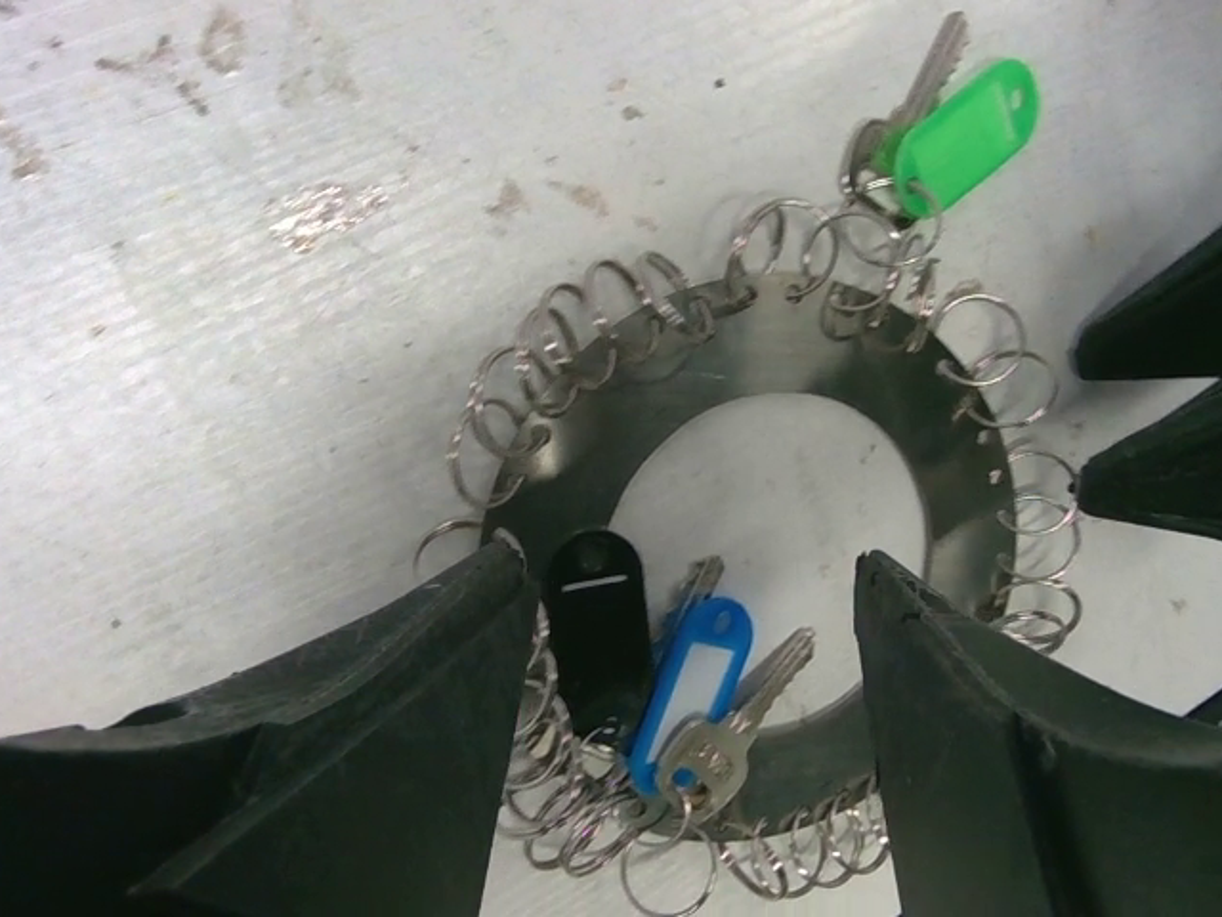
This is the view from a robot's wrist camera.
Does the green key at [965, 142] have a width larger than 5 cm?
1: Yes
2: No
2
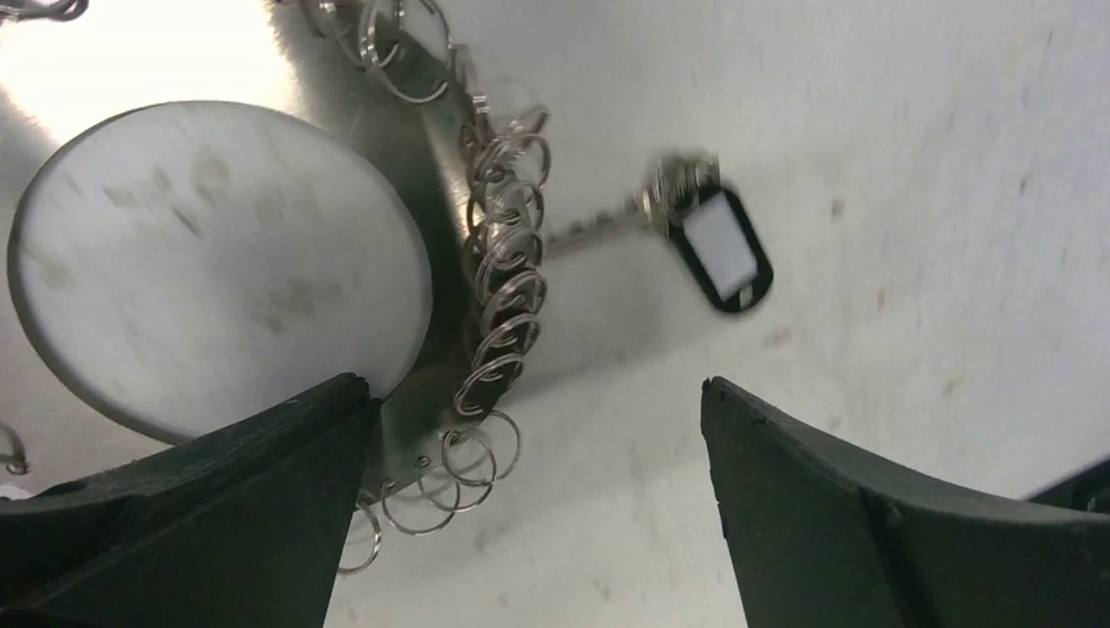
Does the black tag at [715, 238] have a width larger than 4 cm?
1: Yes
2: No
2
